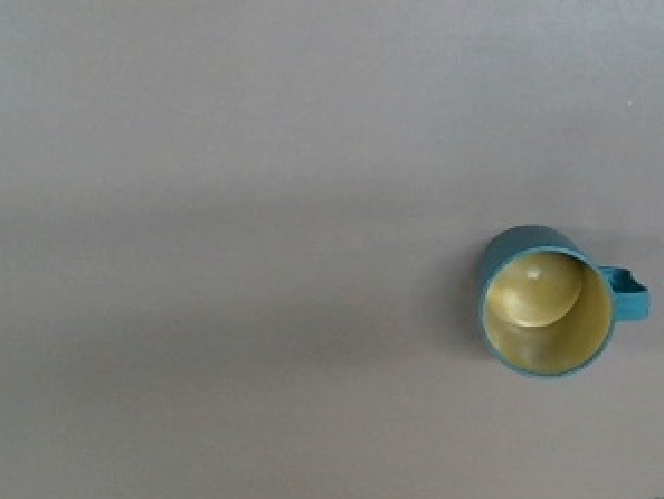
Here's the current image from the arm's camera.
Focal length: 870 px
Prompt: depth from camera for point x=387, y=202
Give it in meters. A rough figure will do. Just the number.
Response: 0.60

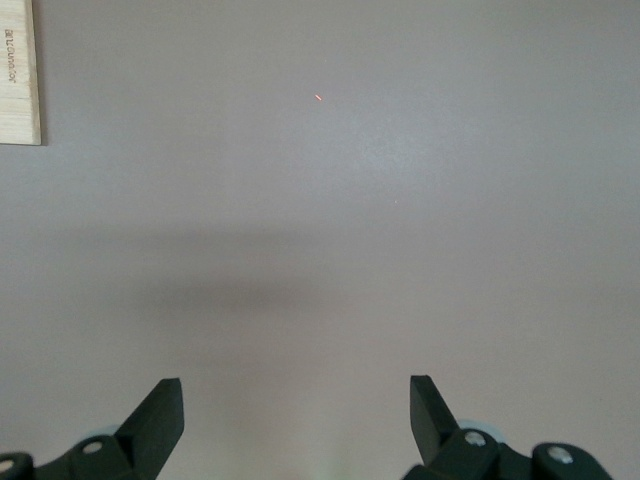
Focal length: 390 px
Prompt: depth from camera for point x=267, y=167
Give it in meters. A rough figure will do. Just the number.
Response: 0.59

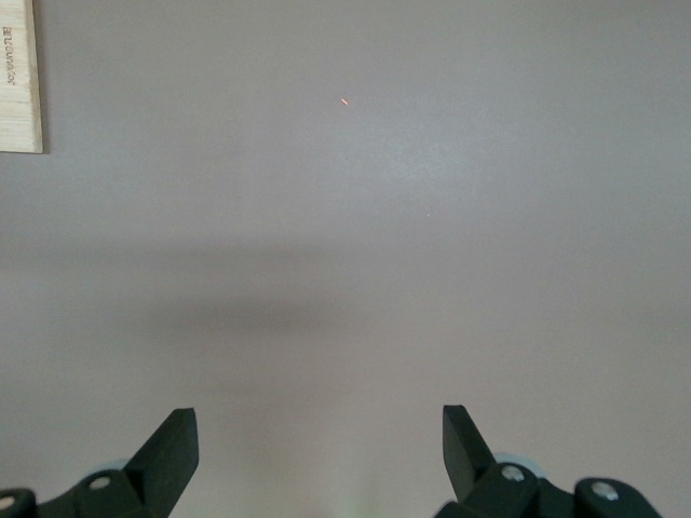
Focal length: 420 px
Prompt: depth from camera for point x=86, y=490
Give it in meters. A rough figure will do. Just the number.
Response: 0.10

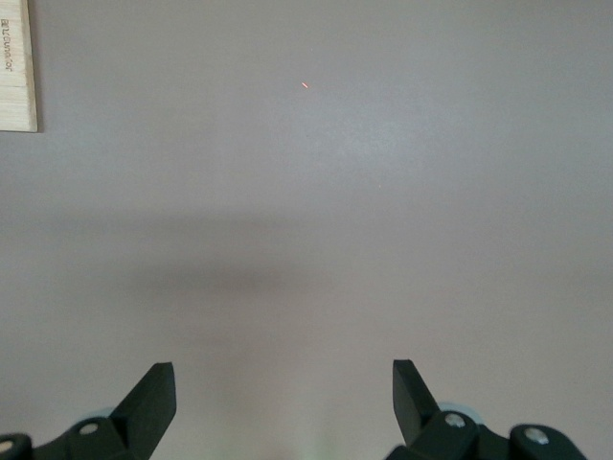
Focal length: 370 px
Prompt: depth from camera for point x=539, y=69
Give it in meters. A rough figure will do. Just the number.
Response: 0.57

